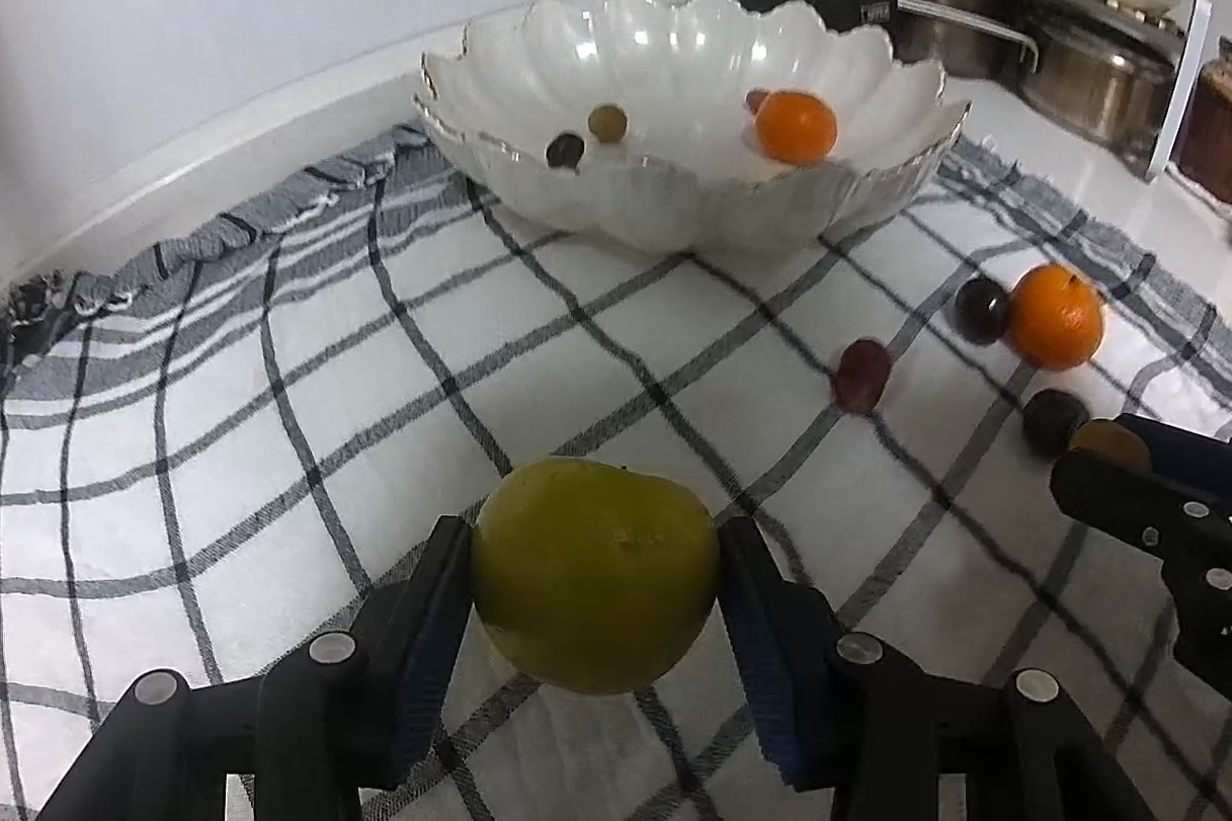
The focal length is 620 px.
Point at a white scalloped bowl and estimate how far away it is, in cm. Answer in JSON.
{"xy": [688, 179], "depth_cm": 19.9}
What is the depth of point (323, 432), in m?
0.218
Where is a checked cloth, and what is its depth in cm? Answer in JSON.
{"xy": [182, 468], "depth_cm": 20.9}
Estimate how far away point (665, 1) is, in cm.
46.5
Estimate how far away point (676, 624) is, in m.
0.097
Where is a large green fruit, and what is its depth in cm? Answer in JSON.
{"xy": [592, 563], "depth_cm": 9.4}
